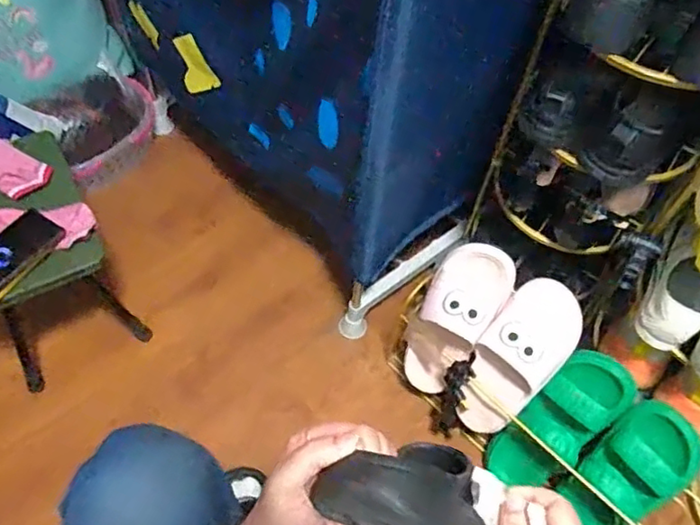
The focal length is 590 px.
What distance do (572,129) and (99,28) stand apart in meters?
0.942

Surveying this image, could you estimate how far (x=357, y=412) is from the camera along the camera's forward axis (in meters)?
0.973

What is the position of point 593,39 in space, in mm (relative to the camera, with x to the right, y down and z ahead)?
(259, -238, 631)

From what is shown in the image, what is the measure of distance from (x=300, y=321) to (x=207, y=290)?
0.181m

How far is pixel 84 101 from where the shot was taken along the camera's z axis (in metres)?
1.148

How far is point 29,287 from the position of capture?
0.818 m

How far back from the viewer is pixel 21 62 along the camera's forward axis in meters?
1.062

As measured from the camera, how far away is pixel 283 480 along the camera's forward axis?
392mm

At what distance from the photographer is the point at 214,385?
3.246 feet

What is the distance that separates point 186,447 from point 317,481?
15.6cm

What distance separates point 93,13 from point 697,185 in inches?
42.98

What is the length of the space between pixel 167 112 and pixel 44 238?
1.658 ft

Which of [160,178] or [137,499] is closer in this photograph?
[137,499]

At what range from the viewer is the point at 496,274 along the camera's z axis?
841 mm

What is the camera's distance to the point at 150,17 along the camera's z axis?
94.1 centimetres

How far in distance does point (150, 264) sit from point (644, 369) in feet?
2.729

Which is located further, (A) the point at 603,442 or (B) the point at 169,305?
(B) the point at 169,305

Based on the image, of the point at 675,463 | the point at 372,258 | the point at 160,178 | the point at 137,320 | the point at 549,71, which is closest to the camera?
the point at 549,71

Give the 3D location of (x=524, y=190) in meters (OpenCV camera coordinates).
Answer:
(0.246, -0.101, 0.835)

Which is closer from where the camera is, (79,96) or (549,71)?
(549,71)

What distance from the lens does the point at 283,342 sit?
1.050 m

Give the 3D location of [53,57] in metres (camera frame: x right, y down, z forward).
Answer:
(-0.558, -0.387, 1.117)

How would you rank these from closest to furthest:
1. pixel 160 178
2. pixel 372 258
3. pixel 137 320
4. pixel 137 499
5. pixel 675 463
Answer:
pixel 137 499 < pixel 675 463 < pixel 372 258 < pixel 137 320 < pixel 160 178
